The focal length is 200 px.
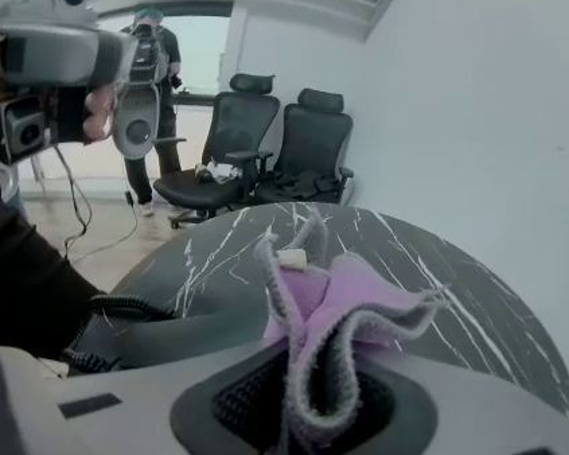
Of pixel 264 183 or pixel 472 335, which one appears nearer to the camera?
pixel 472 335

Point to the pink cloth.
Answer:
(345, 299)

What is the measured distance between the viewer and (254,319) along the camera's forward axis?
225 mm

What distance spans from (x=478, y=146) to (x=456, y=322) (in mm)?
576

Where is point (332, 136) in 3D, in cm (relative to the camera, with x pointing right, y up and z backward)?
(34.2, 66.6, -139.7)

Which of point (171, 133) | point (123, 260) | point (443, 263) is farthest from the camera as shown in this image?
point (171, 133)

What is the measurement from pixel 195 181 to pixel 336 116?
1.07 m

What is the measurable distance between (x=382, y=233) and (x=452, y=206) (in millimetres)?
365

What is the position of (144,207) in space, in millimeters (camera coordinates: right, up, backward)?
(-1208, 178, -1607)

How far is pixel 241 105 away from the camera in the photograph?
130.0 cm

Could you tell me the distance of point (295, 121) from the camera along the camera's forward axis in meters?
1.41

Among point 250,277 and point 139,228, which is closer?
point 250,277

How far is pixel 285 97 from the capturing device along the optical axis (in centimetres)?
143.8

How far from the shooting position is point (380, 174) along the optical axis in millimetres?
1034

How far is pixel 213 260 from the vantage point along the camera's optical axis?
1.002 feet

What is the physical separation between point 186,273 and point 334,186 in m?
1.21

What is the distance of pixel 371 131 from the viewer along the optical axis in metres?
1.15

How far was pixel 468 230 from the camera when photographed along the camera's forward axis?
48.2cm
